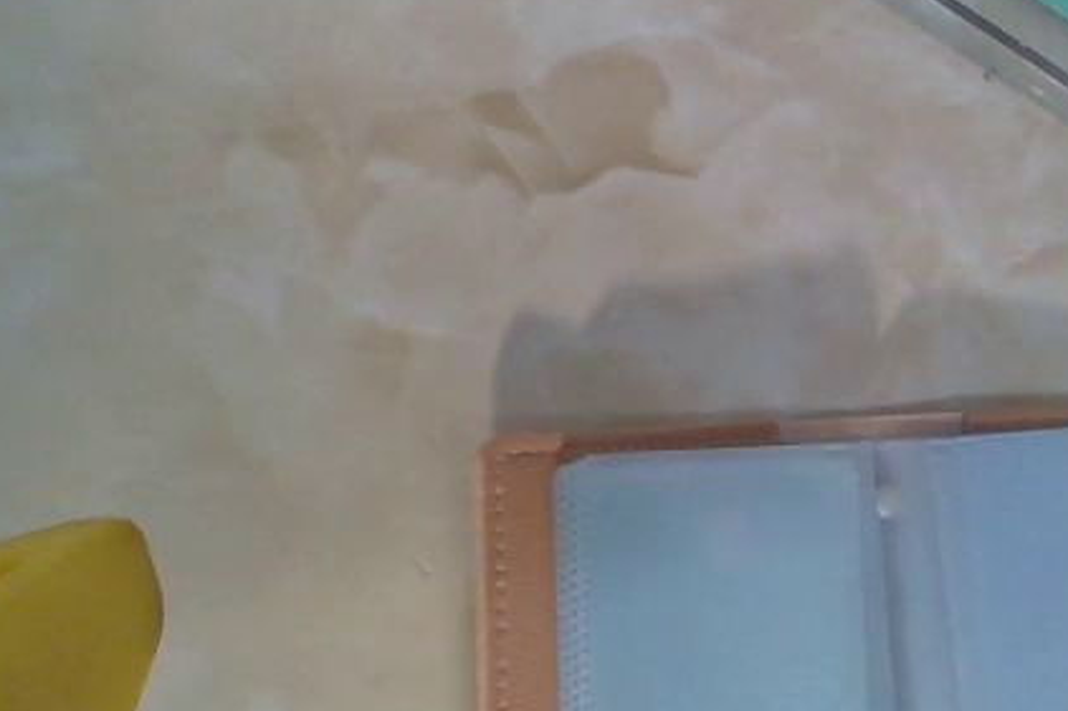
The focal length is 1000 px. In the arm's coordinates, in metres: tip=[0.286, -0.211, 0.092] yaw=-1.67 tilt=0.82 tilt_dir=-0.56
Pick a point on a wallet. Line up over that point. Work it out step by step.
Wallet: pixel (861, 613)
Going straight down, the gripper lands at: (442, 536)
Gap right in the image ≈ 0.076 m
Gap up in the image ≈ -0.015 m
Image right, in the arm's axes = (cos(yaw), sin(yaw)) = (cos(-1.67), sin(-1.67)) = (-0.099, -0.995)
Image up, in the arm's axes = (-sin(yaw), cos(yaw)) = (0.995, -0.099)
Move = gap right * image right + gap up * image up = 0.076 * (-0.099, -0.995) + (-0.015) * (0.995, -0.099) = (-0.022, -0.074) m
New position = tip + move = (0.286, -0.211) + (-0.022, -0.074) = (0.264, -0.285) m
Length of the move = sqrt((-0.022)^2 + (-0.074)^2) = 0.077 m
Lined up already (within 0.02 m)? 0.077 >= 0.02, so no
